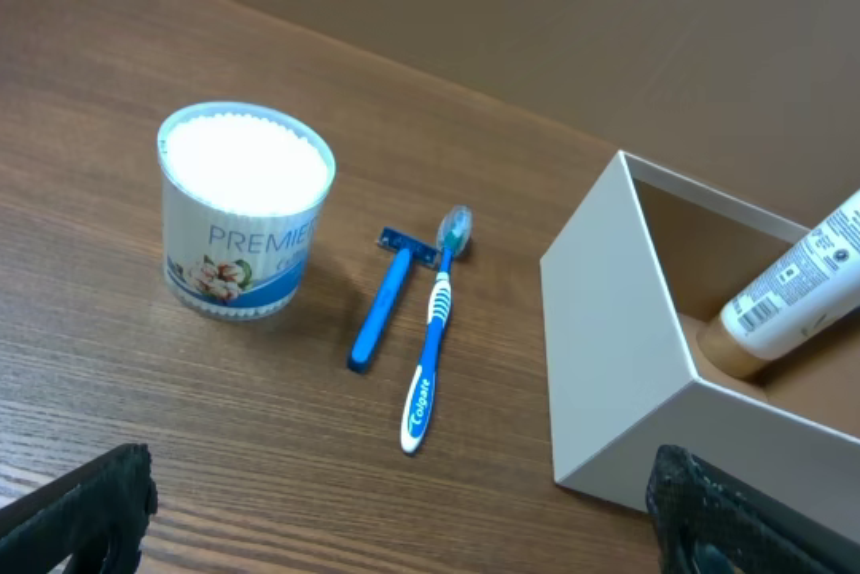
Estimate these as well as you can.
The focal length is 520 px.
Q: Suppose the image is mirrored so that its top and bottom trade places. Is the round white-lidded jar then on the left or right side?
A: Left
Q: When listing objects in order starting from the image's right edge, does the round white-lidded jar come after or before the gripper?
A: After
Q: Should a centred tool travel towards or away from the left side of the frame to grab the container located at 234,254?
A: Towards
